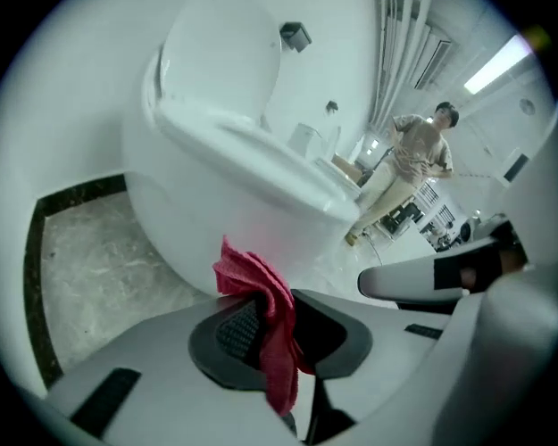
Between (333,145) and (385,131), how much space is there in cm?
369.8

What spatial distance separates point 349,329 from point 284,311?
0.173ft

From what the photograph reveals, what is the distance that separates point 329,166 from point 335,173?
0.066m

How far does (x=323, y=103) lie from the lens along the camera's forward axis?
3.835 ft

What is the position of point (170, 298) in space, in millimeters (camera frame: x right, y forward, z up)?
(-322, 303, -223)

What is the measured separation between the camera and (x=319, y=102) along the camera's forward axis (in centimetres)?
110.6

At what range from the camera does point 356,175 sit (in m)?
1.985

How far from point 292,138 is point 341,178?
513mm

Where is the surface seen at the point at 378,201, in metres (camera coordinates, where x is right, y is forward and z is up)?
(0.847, 0.986, 0.187)

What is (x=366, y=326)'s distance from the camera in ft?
0.172

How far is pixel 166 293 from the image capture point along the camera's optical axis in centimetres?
30.5

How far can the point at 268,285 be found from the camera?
94 mm

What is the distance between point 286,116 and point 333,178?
0.667 m

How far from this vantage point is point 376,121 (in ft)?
10.145

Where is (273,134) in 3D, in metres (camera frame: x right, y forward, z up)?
(-0.045, 1.019, 0.750)

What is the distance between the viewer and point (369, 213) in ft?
3.432

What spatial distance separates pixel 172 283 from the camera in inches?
13.22
